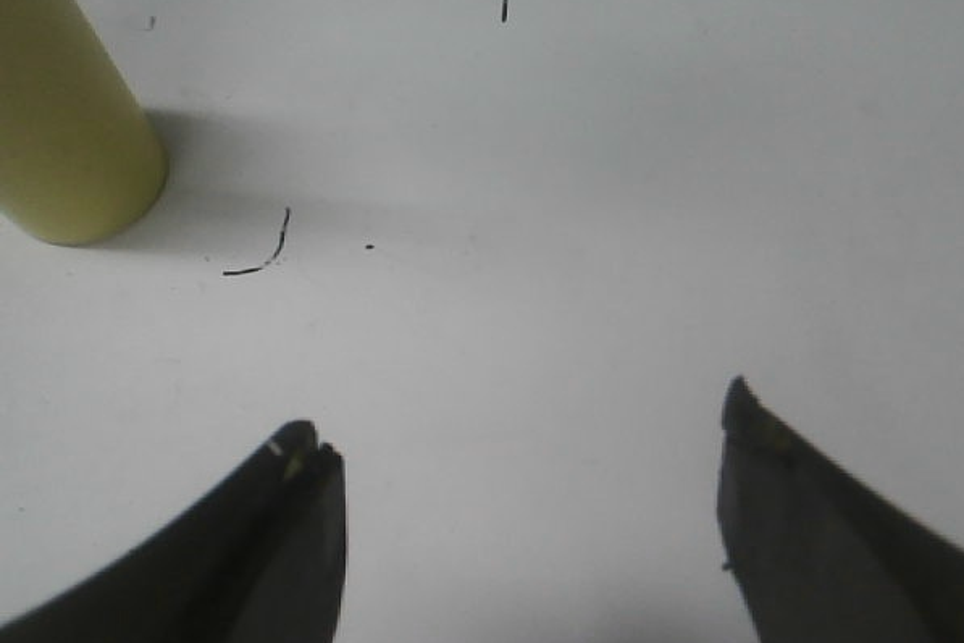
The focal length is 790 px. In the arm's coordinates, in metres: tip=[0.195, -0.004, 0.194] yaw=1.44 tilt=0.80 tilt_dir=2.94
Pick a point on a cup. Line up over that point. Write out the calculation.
Cup: at (84, 165)
Where the gripper would land: (496, 564)
Error right in the picture ≈ -0.140 m
Error up in the picture ≈ 0.126 m
Picture right, in the arm's axes = (cos(yaw), sin(yaw)) = (cos(1.44), sin(1.44)) = (0.130, 0.991)
Picture up, in the arm's axes = (-sin(yaw), cos(yaw)) = (-0.991, 0.130)
Move = error right × picture right + error up × picture up = -0.140 × (0.130, 0.991) + 0.126 × (-0.991, 0.130) = (-0.143, -0.122) m
Target = tip + move = (0.195, -0.004) + (-0.143, -0.122) = (0.052, -0.126) m
Length of the move = √((-0.143)² + (-0.122)²) = 0.188 m
Lined up before the move (within 0.02 m)? 0.188 ≥ 0.02, so no
